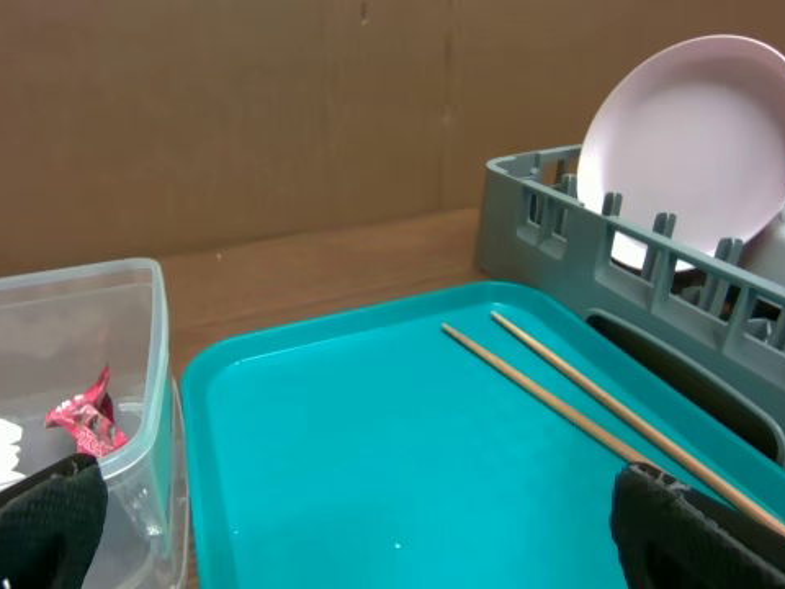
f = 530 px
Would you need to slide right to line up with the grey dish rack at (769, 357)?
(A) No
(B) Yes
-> B
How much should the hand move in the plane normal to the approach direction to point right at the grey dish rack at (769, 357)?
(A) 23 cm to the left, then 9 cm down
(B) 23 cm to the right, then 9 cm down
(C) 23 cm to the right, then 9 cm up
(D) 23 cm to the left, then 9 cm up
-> B
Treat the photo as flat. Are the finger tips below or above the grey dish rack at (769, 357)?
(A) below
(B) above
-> A
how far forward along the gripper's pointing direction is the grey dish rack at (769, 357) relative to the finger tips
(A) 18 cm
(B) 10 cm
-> A
